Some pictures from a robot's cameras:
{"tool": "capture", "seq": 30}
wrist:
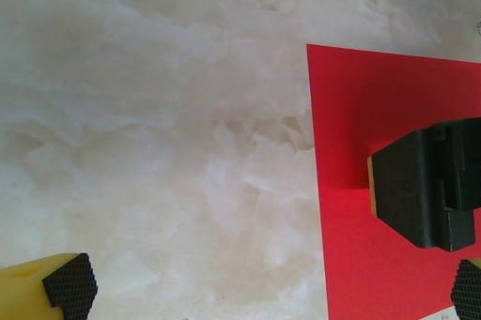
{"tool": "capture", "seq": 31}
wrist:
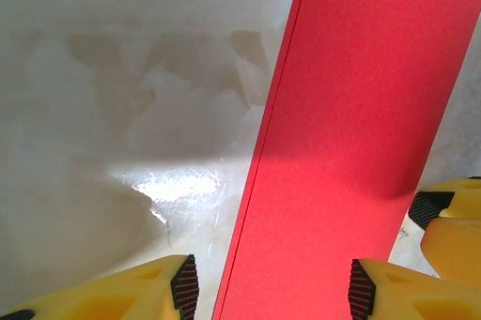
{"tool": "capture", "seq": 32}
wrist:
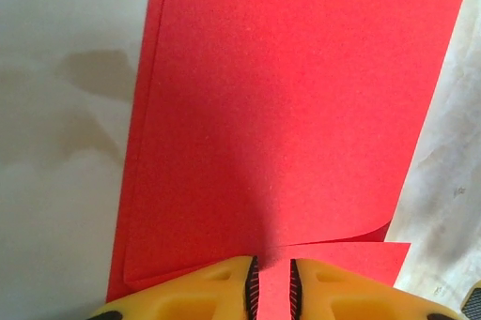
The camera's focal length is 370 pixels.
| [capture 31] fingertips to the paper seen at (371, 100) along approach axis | 57 mm. |
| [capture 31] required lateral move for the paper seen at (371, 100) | Right. |
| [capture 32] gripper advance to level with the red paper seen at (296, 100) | 12 mm. |
